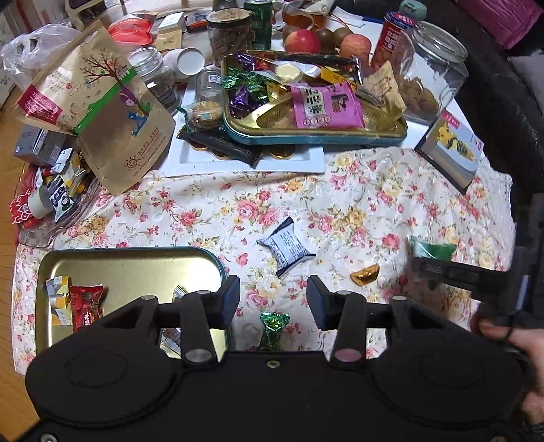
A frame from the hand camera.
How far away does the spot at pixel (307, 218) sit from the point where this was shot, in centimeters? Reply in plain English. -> Approximately 33.6 centimeters.
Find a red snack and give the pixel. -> (86, 306)
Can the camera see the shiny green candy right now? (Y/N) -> Y
